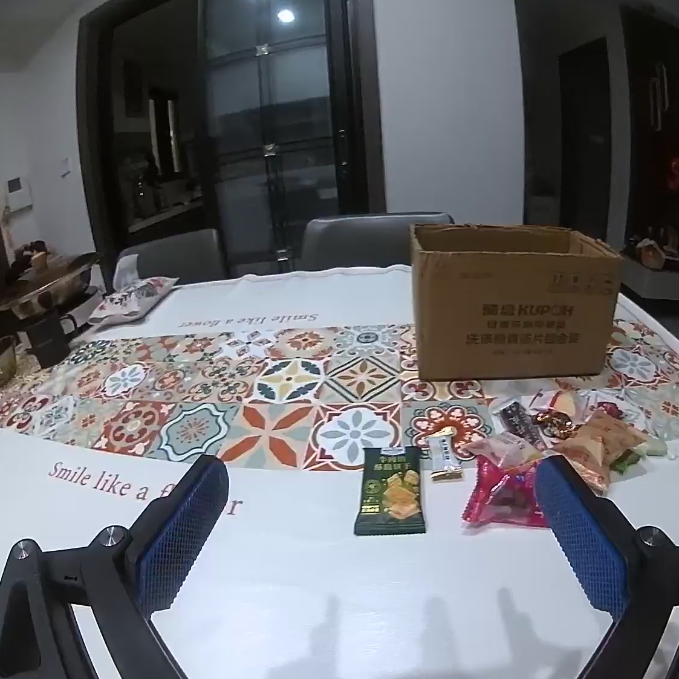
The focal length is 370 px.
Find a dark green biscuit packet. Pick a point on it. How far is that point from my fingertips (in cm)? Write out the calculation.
Where the fingertips would meet: at (380, 449), depth ≈ 13.1 cm
Dark green biscuit packet: at (390, 502), depth ≈ 27.0 cm
Ahead = object depth - fingertip depth = 27.0 - 13.1 = 13.9 cm
Right of the fingertips ≈ 0.8 cm
Down from the fingertips ≈ 8.0 cm
Total distance = √(ahead² + right² + down²) = √(13.9² + 0.8² + 8.0²) = 16.1 cm
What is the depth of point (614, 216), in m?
2.257
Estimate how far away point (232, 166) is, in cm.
146.9
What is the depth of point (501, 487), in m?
0.252
